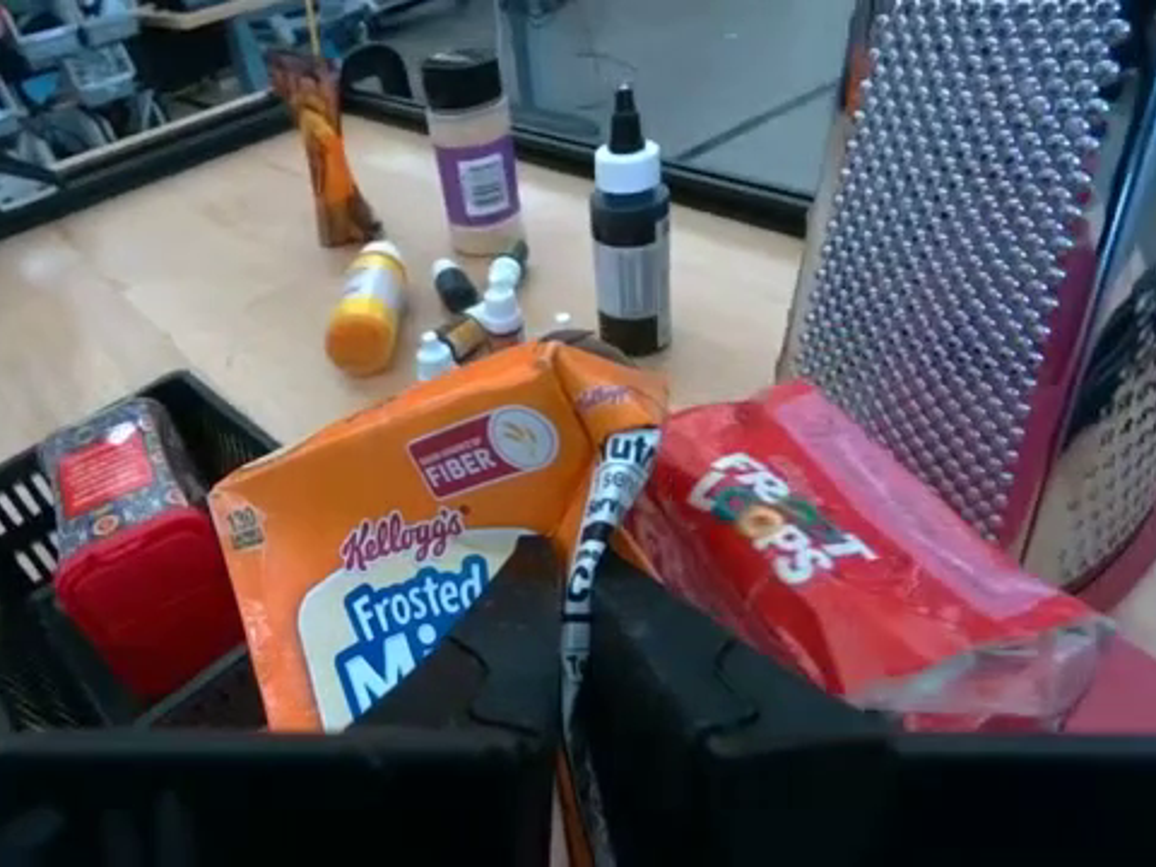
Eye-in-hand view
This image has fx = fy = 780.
**If you had to point to where the orange cereal box near <374, 518> is, would you point left or right of centre?**
left

**In standard image coordinates, is the x value of the orange cereal box near <374, 518> greater than half the image width?**
no

